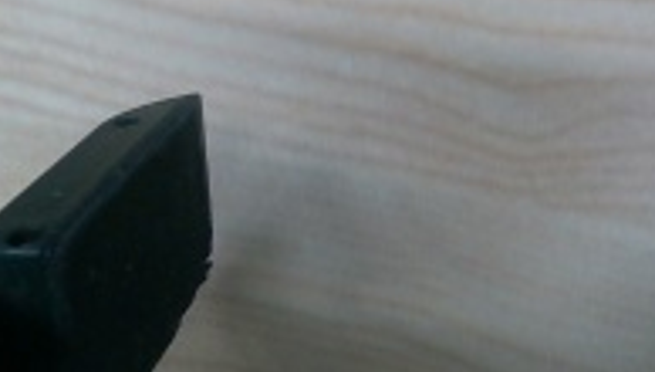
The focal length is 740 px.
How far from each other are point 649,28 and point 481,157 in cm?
3.7

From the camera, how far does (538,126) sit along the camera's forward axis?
0.11m

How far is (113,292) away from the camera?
7.3 centimetres

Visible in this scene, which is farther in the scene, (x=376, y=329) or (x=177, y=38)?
(x=177, y=38)

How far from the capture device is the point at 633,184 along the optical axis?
0.350 ft

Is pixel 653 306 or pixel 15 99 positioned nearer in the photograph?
pixel 653 306

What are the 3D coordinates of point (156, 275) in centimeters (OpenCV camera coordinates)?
(-1.8, 0.9, 8.2)

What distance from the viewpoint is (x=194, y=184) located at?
0.298 ft

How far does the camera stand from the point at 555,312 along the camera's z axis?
10.2cm

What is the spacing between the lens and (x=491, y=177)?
110mm

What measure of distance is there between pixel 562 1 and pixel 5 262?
94mm

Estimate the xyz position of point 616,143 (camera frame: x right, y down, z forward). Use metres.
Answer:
(0.045, -0.006, 0.109)

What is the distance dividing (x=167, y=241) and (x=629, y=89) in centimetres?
7.4

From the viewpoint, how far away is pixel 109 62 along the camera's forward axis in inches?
5.03

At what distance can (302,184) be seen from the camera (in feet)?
0.38

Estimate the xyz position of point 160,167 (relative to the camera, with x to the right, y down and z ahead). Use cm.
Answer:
(-1.8, -0.2, 8.2)

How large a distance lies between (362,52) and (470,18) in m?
0.02

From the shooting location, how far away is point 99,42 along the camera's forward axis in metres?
0.13

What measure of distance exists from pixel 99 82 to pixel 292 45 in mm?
32

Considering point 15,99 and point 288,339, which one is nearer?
point 288,339
